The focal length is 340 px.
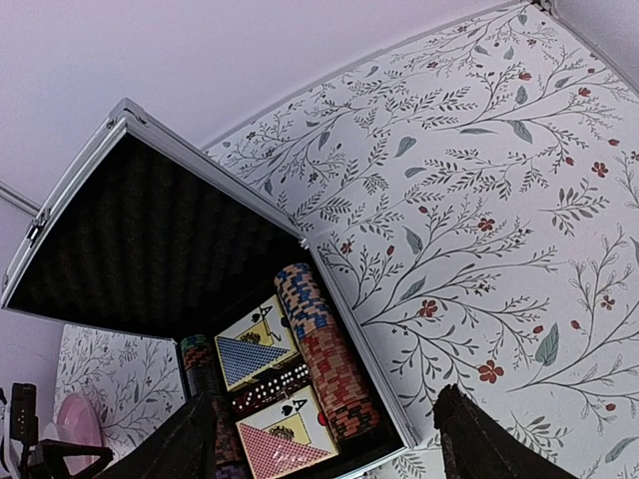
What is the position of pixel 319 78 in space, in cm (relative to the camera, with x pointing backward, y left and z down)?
(-52.0, 0.4, -26.2)

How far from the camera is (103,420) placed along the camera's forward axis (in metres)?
0.42

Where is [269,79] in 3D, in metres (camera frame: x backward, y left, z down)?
(-0.521, 0.087, -0.263)

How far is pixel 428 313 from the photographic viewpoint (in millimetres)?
270

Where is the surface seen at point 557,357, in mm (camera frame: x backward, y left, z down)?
(-200, -176, 90)

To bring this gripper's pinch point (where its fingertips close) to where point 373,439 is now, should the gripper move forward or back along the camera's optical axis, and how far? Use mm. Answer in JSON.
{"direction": "forward", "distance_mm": 127}

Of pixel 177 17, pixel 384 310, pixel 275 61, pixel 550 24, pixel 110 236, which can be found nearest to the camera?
pixel 110 236

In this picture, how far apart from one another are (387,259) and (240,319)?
0.16 metres

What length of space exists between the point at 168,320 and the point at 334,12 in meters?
0.47

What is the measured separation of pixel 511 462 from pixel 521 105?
362 mm

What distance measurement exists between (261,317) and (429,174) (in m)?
0.22

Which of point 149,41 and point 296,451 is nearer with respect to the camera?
point 296,451

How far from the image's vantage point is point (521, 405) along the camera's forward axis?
199 millimetres

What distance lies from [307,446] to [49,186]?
32.32 inches

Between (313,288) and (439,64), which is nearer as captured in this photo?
(313,288)

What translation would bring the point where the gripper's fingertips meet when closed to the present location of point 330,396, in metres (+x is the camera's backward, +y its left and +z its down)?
(-0.140, -0.006, 0.066)

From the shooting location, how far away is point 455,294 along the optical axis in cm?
26.5

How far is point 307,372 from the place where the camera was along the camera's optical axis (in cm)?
27.8

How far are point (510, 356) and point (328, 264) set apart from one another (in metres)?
0.19

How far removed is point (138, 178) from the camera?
0.639 feet

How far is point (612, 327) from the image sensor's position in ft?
0.60

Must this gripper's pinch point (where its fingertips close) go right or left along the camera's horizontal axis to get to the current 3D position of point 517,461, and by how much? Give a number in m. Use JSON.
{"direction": "right", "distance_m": 0.039}

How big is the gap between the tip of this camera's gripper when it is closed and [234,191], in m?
0.17

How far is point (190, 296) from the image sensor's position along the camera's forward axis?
1.097 feet

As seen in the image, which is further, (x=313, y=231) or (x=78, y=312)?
(x=313, y=231)

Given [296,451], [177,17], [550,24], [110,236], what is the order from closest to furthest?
[110,236]
[296,451]
[550,24]
[177,17]

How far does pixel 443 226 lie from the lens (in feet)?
0.97
